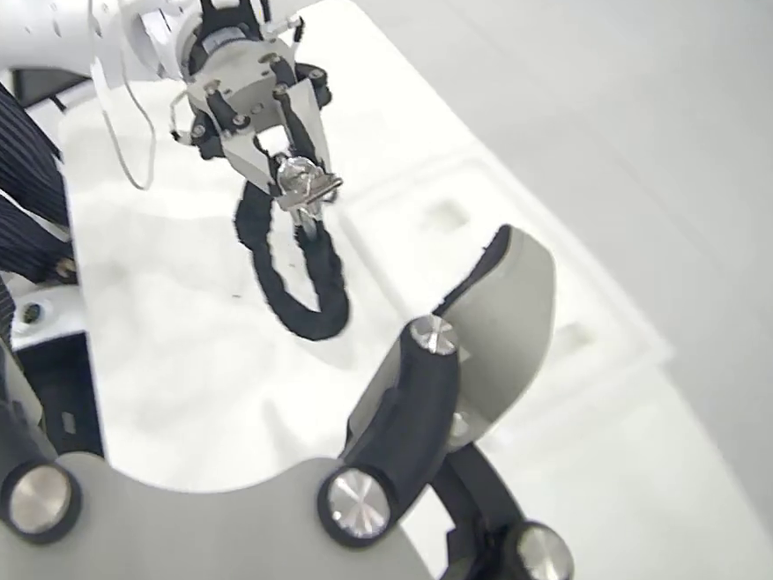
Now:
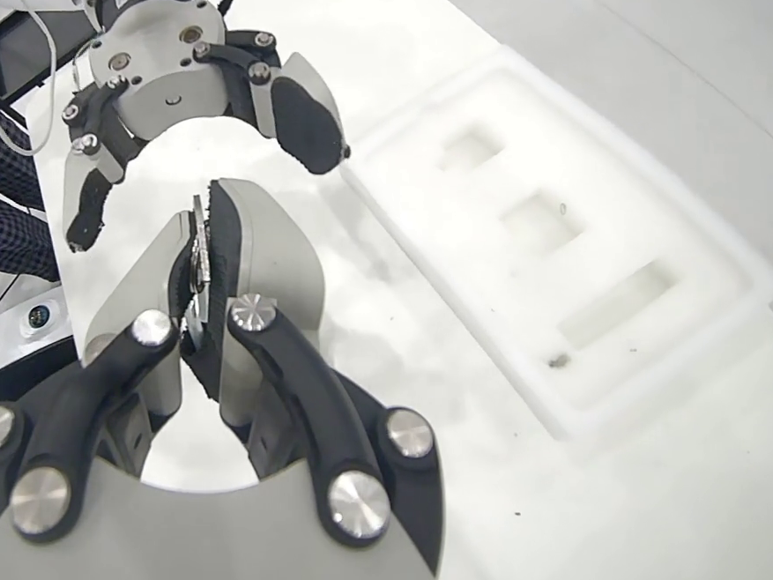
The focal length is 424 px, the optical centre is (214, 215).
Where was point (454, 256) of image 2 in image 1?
[424, 300]
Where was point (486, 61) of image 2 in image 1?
[464, 150]
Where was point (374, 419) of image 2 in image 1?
on the gripper
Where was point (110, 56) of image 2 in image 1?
moved
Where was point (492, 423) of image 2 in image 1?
hidden
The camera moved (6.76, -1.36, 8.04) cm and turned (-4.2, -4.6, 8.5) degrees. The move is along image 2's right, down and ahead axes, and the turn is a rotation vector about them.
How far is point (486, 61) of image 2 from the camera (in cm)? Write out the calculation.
In image 1: (464, 150)
Lens distortion: too large to triangulate
Depth by eye ≈ 41.7 cm
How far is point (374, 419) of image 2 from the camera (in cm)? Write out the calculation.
In image 1: it moves with the camera, so can't triangulate
Depth by eye ≈ 7.4 cm
